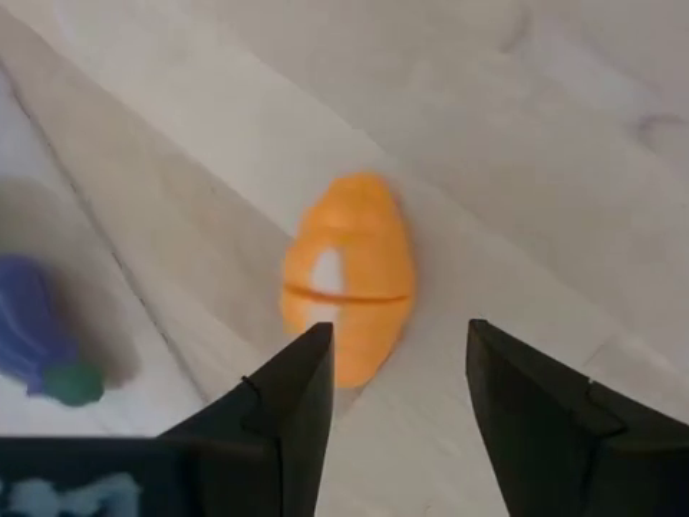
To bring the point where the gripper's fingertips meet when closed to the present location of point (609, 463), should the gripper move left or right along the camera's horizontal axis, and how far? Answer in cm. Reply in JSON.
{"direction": "right", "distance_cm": 1.8}

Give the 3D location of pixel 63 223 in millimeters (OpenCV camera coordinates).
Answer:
(-126, -16, 210)

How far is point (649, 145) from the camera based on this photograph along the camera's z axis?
0.140m

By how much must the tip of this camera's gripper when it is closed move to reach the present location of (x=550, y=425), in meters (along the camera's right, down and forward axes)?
(0.017, 0.005, -0.042)

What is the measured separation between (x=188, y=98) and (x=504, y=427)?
164 mm

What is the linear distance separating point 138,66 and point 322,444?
170 millimetres

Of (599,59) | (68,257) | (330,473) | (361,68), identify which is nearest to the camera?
(599,59)

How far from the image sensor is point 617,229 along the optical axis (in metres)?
0.145

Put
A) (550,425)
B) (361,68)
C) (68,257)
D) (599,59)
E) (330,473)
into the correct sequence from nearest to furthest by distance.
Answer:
(550,425)
(599,59)
(361,68)
(330,473)
(68,257)

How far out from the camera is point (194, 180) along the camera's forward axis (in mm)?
188

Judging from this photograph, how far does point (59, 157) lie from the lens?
0.674 ft

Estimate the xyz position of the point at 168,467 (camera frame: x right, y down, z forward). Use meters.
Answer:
(-0.013, 0.015, 0.034)

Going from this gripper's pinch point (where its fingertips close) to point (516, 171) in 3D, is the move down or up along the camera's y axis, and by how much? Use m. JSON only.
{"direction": "up", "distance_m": 0.048}

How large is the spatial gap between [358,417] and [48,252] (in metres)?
0.159

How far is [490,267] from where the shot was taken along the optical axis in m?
0.159

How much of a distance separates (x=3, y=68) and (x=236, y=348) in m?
0.163

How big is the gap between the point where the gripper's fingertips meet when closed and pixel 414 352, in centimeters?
6.5

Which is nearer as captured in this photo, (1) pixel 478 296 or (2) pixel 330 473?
(1) pixel 478 296

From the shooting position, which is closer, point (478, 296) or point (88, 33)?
point (478, 296)

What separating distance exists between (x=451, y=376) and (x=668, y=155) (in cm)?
10.0

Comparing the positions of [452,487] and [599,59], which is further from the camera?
[452,487]

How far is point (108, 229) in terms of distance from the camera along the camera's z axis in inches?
8.00

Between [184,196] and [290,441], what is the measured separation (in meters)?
0.148

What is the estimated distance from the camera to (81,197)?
20.5cm

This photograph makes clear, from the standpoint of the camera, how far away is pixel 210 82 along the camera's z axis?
0.179 m

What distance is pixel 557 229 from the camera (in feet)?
0.494

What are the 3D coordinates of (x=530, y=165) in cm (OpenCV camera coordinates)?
(6.1, -3.0, 15.0)
